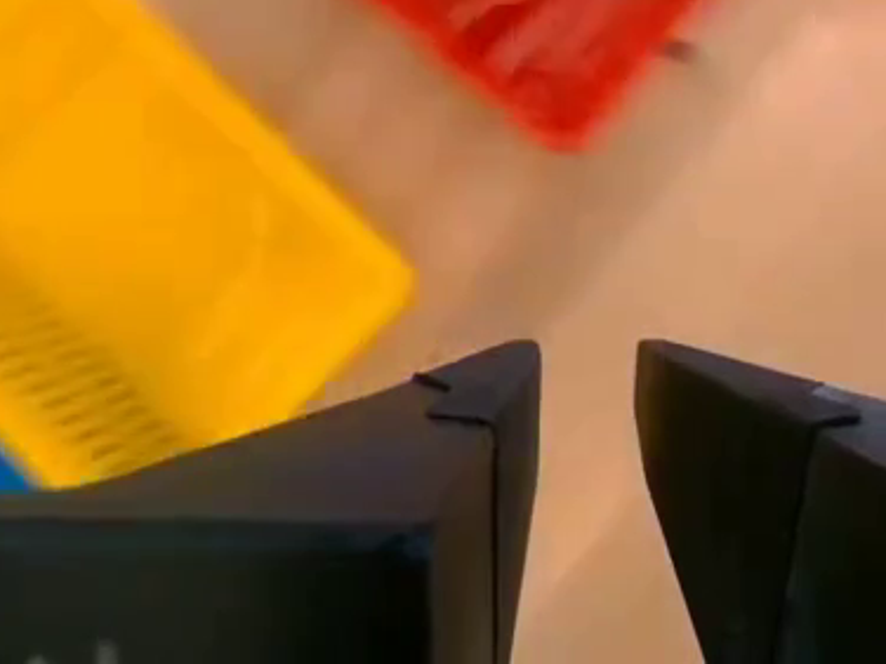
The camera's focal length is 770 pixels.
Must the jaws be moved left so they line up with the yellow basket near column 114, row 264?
Yes
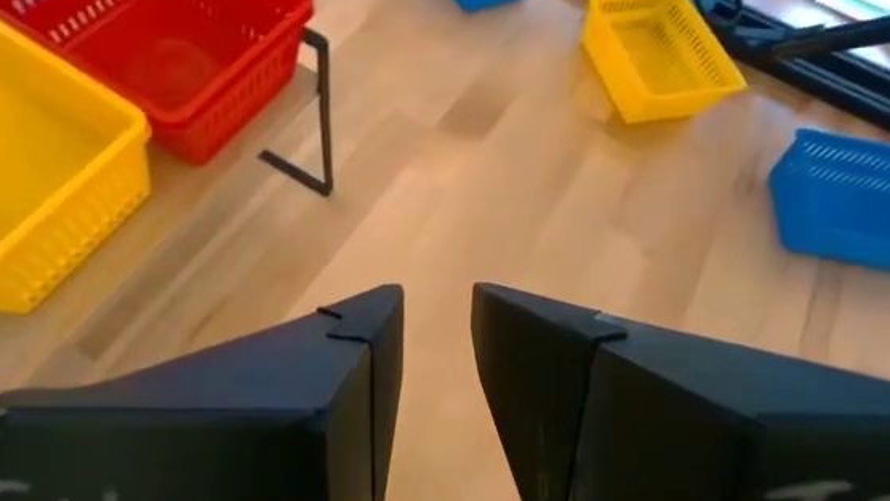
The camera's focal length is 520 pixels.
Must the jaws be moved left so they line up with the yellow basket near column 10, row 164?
Yes
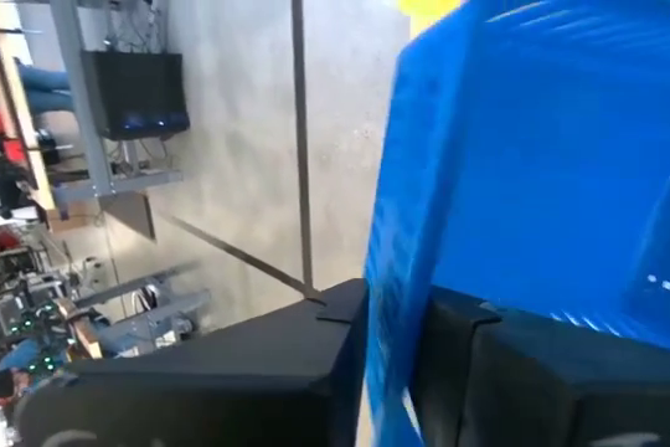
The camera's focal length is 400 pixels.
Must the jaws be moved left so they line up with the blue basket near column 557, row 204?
No
